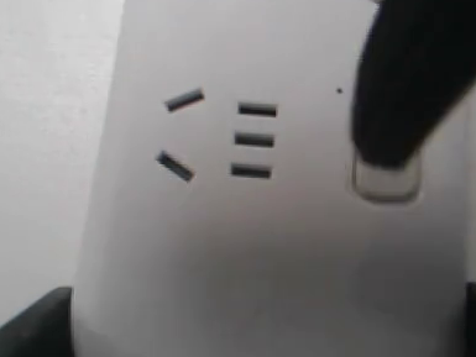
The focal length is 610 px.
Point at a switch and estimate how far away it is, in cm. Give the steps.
Position in the image: (387, 179)
Edge pixels: (351, 177), (420, 177)
Apparent size = 420 - 351 = 69 px
True size ≈ 1.3 cm
Depth = focal length * true size / apparent size = 610 * 1.3 / 69 = 11.5 cm
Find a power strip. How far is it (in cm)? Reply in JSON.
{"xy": [266, 245], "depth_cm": 10.8}
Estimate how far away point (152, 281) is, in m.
0.105
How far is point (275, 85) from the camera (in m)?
0.116
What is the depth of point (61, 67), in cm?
15.6
